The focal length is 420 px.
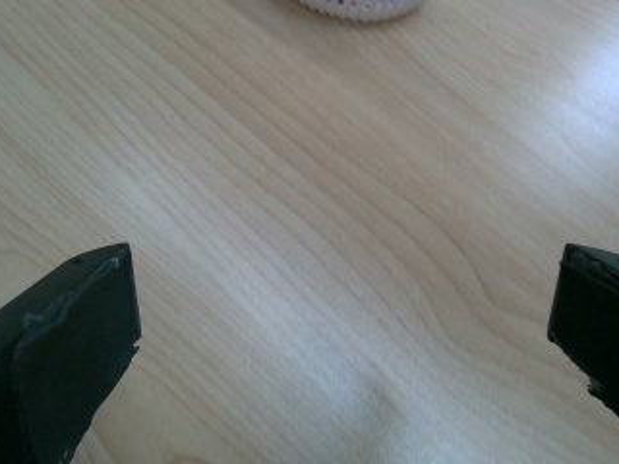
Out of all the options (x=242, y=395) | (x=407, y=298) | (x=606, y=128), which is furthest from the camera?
(x=606, y=128)

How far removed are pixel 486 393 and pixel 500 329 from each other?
0.026 meters

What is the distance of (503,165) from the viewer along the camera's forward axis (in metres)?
0.204

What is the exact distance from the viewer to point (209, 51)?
0.706 ft

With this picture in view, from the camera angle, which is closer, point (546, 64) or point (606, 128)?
point (606, 128)

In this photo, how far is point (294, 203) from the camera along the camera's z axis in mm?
177

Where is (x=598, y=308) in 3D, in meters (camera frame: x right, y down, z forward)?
(0.053, 0.014, 0.077)

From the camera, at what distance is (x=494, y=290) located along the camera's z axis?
17.0 centimetres

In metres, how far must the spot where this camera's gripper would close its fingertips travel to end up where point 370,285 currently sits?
0.056

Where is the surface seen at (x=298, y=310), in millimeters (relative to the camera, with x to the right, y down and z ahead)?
(-4, 29, 155)

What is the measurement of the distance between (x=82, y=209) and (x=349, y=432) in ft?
0.423

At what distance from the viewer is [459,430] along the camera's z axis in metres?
0.143

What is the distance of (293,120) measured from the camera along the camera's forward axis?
0.654 feet

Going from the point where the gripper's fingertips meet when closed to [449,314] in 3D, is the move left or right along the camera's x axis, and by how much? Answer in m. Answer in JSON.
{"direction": "right", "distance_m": 0.046}

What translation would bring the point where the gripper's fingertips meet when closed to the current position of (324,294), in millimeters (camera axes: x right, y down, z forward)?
(-2, 17, 47)

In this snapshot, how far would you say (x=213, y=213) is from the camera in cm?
17.0

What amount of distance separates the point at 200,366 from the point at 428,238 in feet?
0.339

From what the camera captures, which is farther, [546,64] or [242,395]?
[546,64]

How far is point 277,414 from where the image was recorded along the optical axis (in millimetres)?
137

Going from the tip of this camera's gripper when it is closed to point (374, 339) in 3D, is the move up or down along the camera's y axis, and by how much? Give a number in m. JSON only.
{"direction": "down", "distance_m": 0.033}

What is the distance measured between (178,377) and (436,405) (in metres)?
0.088

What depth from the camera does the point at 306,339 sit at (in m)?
0.150

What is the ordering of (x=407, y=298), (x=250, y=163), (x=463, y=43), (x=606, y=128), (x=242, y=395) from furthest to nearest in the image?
1. (x=463, y=43)
2. (x=606, y=128)
3. (x=250, y=163)
4. (x=407, y=298)
5. (x=242, y=395)

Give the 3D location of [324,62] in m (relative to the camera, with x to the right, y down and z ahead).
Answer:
(0.008, -0.089, 0.222)

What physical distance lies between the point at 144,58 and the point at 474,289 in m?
0.188

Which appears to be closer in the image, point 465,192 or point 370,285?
point 370,285
